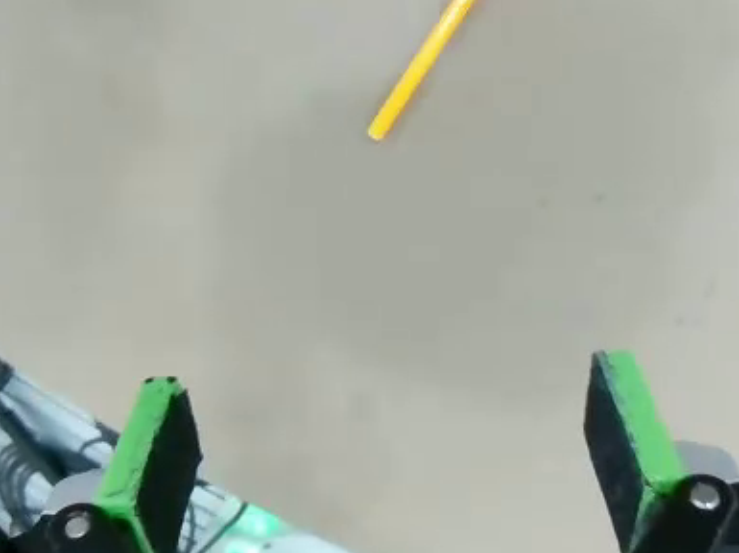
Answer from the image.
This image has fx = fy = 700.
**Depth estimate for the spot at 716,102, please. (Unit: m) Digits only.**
0.285

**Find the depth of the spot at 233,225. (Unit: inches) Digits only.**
13.8

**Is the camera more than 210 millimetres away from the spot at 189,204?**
Yes.

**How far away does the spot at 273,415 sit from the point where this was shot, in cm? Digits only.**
40.8

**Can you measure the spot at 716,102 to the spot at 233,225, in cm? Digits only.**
24.4

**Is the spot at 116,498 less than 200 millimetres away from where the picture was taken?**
Yes.

